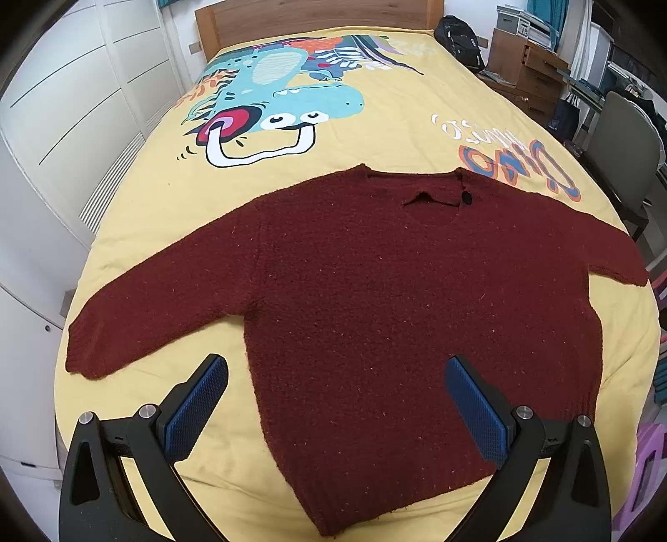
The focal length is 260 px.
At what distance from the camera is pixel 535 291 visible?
0.918 feet

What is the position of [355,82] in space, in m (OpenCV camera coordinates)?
(0.059, -0.654, 0.651)

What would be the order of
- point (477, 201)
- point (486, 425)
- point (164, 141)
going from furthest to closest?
1. point (164, 141)
2. point (477, 201)
3. point (486, 425)

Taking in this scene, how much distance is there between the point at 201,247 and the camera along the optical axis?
334 millimetres

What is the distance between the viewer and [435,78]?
71.3cm

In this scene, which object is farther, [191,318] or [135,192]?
[135,192]

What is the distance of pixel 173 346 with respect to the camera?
279mm

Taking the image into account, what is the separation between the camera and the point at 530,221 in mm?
330

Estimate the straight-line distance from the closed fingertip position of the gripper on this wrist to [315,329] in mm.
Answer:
148

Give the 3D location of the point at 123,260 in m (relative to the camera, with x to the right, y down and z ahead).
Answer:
(-0.409, -0.043, 0.364)

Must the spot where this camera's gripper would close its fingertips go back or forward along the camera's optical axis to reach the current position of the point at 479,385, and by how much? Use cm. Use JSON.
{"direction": "back", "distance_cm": 5.0}

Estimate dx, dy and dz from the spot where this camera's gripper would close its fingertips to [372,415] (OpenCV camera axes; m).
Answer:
(0.036, 0.099, 0.104)

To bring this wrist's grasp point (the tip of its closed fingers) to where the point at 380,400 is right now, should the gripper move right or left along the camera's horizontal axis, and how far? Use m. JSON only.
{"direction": "right", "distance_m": 0.044}

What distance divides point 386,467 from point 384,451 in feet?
0.06

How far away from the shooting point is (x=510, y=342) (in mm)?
253

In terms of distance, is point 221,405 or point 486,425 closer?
point 486,425

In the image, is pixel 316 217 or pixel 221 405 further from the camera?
pixel 316 217

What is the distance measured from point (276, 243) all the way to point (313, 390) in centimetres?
18.8

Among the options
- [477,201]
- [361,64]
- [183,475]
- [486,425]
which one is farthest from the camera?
[361,64]

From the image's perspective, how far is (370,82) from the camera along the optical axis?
64.7 cm

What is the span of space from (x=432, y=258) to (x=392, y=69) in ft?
3.02

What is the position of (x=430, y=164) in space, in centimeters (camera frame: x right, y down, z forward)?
(16.7, -21.2, 40.8)

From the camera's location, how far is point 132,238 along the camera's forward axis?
38.9 cm

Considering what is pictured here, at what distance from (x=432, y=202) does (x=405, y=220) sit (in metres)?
0.06

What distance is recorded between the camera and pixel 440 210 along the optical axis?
0.35 m

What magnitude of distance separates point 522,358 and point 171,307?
0.46 metres

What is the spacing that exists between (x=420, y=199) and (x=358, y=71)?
2.475 ft
